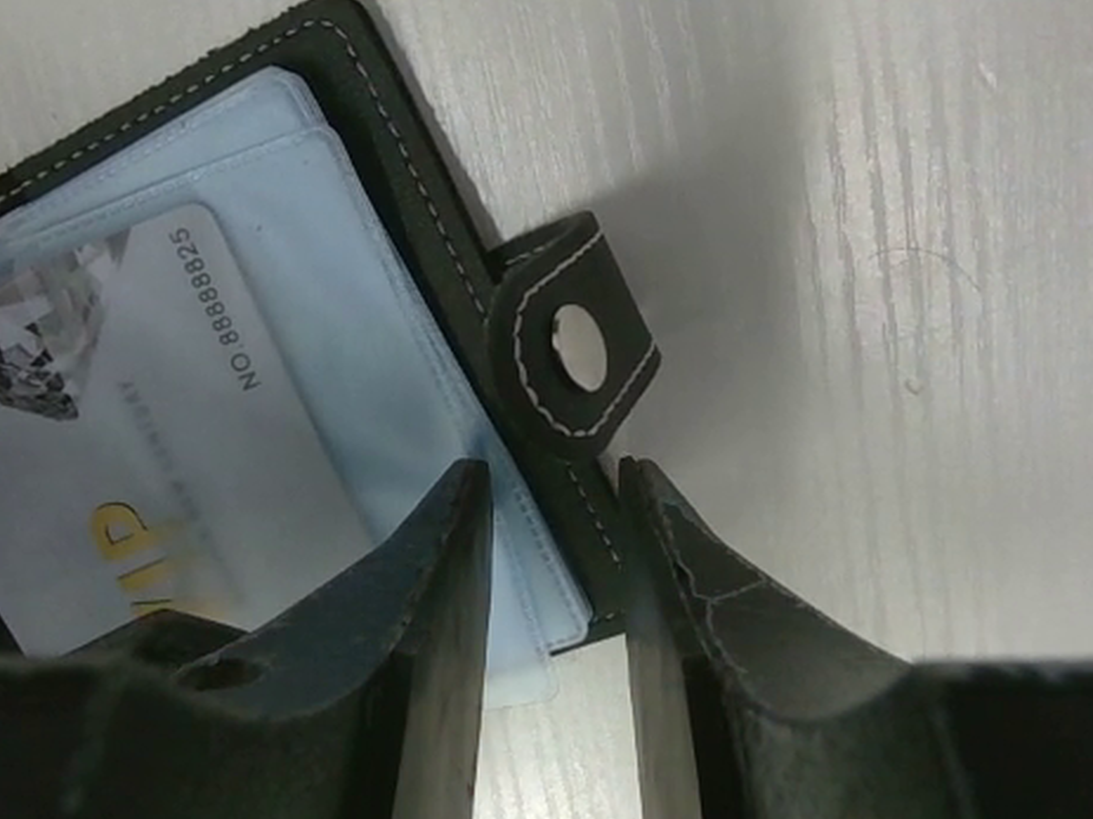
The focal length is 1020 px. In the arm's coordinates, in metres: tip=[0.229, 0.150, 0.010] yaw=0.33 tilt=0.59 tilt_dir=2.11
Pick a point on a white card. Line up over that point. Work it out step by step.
White card: pixel (86, 395)
Going straight down, the gripper lands at: (555, 472)
Offset right in the picture ≈ -0.072 m
Offset up in the picture ≈ 0.010 m
Picture right, in the arm's axes = (cos(yaw), sin(yaw)) = (cos(0.33), sin(0.33)) = (0.946, 0.324)
Picture up, in the arm's axes = (-sin(yaw), cos(yaw)) = (-0.324, 0.946)
Move = offset right * picture right + offset up * picture up = -0.072 * (0.946, 0.324) + 0.010 * (-0.324, 0.946) = (-0.071, -0.014) m
Goal = tip + move = (0.229, 0.150) + (-0.071, -0.014) = (0.158, 0.136) m
Length of the move = sqrt((-0.071)^2 + (-0.014)^2) = 0.072 m
Lined up before moving (within 0.02 m)? 0.072 >= 0.02, so no
